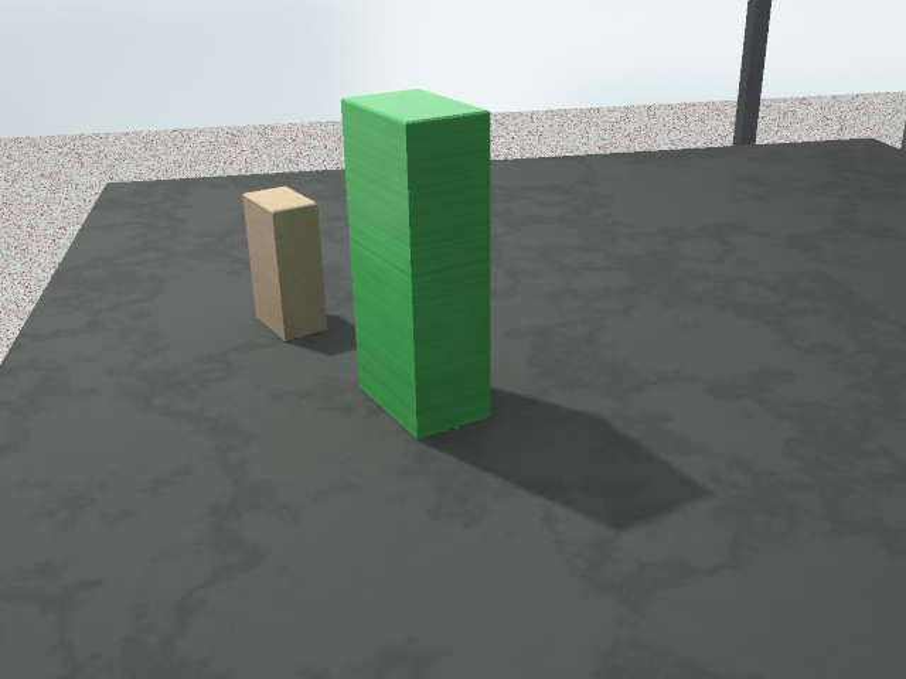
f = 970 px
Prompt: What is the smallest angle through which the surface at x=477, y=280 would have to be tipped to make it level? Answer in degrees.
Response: 90 deg

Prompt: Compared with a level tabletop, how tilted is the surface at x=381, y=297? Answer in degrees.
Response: 90 deg

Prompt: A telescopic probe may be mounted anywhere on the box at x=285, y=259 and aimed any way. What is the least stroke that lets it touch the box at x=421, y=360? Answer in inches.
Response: 3 in

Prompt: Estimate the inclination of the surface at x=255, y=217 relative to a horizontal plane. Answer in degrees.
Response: 90 deg

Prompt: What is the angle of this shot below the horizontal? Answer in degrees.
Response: 25 deg

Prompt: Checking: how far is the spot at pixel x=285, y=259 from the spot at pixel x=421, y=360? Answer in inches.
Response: 5 in

